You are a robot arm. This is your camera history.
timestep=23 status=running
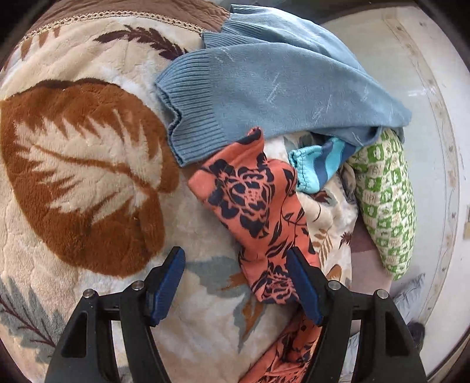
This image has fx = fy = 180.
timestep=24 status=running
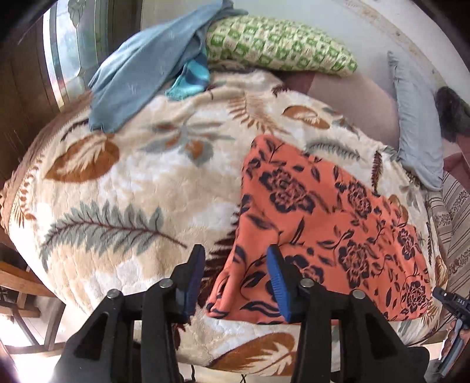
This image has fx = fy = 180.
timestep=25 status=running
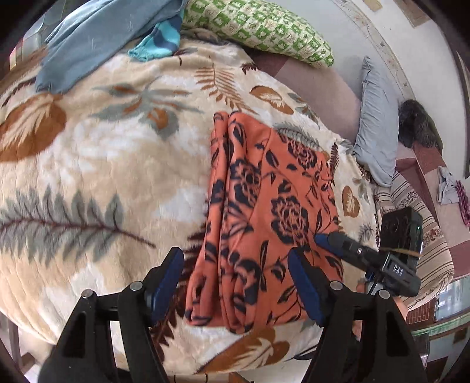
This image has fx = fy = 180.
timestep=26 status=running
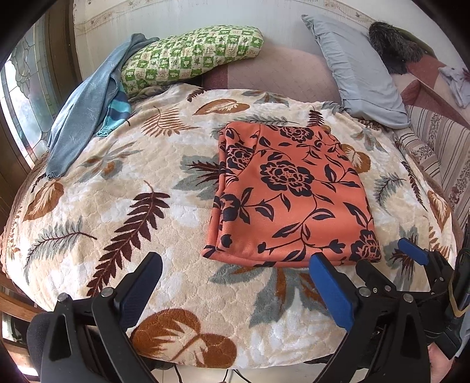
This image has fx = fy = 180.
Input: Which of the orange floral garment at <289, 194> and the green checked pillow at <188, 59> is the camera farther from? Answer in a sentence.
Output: That's the green checked pillow.
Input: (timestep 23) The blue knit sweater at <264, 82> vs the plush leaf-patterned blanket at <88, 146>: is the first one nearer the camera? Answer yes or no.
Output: No.
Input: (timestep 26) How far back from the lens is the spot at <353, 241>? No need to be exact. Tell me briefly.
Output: About 18 cm from the camera.
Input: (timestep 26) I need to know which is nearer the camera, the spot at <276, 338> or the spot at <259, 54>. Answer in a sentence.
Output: The closer one is the spot at <276, 338>.
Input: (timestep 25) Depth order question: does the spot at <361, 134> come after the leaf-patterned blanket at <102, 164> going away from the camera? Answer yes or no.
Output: Yes.
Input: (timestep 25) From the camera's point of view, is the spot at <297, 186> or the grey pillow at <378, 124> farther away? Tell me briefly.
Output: The grey pillow at <378, 124>, by depth.
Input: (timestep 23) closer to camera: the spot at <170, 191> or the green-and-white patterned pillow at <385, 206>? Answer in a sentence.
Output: The nearer one is the spot at <170, 191>.
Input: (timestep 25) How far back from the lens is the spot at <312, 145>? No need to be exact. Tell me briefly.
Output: 45 cm, roughly.
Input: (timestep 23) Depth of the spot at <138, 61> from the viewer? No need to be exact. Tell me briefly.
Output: Around 8 cm.
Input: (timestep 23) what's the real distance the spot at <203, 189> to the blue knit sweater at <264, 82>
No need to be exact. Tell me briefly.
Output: Estimated: 15 cm.
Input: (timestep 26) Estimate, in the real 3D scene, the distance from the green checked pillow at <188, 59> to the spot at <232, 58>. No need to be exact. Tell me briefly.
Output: Straight line: 15 cm.
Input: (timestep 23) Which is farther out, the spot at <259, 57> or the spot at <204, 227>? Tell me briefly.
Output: the spot at <259, 57>
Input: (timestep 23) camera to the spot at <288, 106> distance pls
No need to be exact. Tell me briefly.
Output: Approximately 21 cm.
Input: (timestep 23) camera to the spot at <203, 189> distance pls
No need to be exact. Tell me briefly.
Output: Close to 12 cm.
